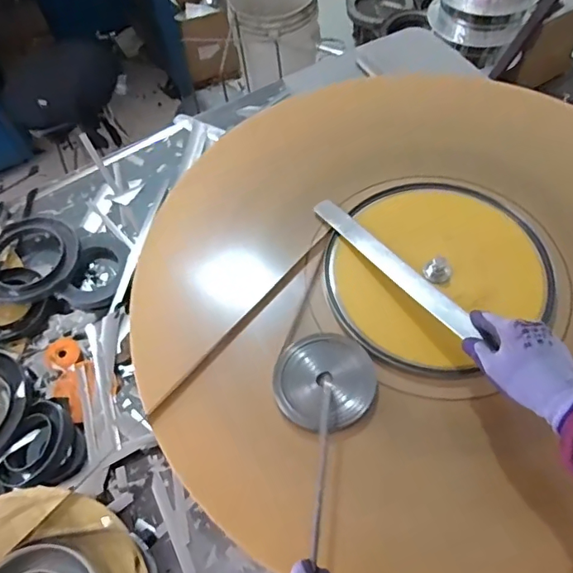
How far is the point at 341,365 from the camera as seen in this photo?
59.8 centimetres

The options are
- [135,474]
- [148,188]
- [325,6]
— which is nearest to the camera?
[135,474]

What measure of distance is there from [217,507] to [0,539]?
240 millimetres

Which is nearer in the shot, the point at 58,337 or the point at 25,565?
the point at 25,565

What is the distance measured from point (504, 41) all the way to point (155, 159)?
1129 mm

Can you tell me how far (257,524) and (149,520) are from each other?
0.503 ft

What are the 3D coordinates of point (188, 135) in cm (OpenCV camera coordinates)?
(-18.2, -27.9, 93.7)

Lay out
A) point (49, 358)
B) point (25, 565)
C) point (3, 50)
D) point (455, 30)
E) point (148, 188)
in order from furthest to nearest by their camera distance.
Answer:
point (3, 50)
point (455, 30)
point (148, 188)
point (49, 358)
point (25, 565)

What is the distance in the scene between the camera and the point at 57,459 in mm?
617

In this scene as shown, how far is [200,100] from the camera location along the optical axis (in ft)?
7.11

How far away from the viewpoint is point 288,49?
5.772ft

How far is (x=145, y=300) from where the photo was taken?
2.245ft

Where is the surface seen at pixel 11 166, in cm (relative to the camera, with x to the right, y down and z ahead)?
(-103.1, -44.4, 190.1)

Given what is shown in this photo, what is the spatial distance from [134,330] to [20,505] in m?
0.24

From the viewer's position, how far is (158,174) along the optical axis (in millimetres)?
891

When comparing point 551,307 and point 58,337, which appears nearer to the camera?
point 551,307

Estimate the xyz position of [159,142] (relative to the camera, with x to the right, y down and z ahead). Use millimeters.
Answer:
(-234, -263, 932)

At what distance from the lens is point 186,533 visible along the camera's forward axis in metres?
0.58

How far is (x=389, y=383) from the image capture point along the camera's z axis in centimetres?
58.7

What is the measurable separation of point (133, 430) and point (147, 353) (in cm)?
10.4

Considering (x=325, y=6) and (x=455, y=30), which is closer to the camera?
(x=455, y=30)

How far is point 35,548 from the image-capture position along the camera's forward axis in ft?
1.73

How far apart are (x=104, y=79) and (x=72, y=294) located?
0.94 meters
